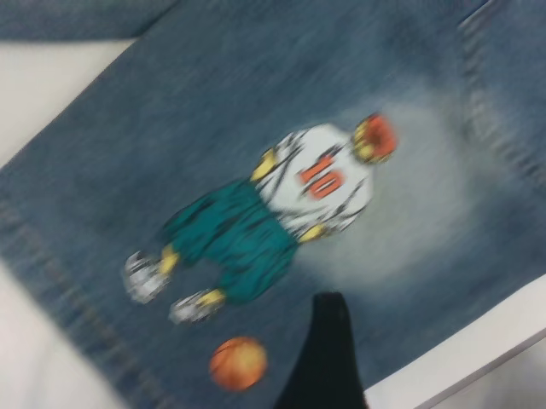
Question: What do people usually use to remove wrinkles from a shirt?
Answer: A clothes iron

Question: From where this photo was taken, how far away is the point at (x=523, y=69)? Give it in inches. Roughly is fine.
Answer: 11 inches

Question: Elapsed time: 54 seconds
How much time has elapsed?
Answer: 54 seconds

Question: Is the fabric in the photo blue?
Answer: Yes, it's blue.

Question: Could you estimate how far the orange ball at (x=238, y=362) is from the camera? Give it in inches. Roughly is fine.
Answer: 11 inches

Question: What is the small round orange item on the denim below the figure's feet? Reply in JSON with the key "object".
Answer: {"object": "basketball"}

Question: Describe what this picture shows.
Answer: A piece of blue denim lies on a white surface, decorated with a figure in a white patterned top and green bottoms beside a small ball.

